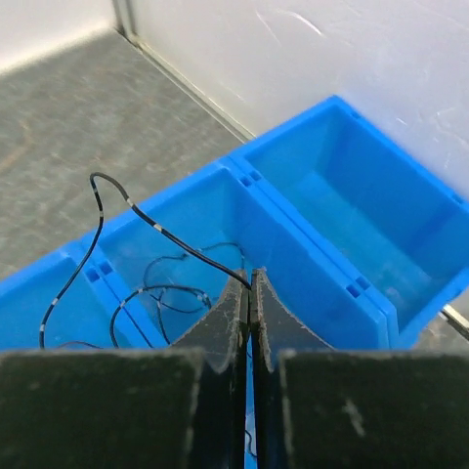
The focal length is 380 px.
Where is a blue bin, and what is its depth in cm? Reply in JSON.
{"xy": [403, 234], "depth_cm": 43.4}
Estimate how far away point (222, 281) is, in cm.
41.3
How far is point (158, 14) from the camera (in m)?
0.579
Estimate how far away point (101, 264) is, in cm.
29.5
